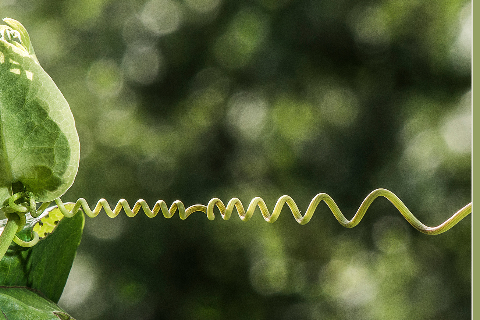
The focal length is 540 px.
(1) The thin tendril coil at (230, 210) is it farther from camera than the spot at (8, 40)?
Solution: yes
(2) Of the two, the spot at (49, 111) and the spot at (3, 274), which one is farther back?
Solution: spot at (3, 274)
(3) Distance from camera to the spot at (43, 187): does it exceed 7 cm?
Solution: yes
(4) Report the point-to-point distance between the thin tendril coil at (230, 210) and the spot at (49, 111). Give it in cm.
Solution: 5.7
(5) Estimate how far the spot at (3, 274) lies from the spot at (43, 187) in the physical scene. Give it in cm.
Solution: 3.1
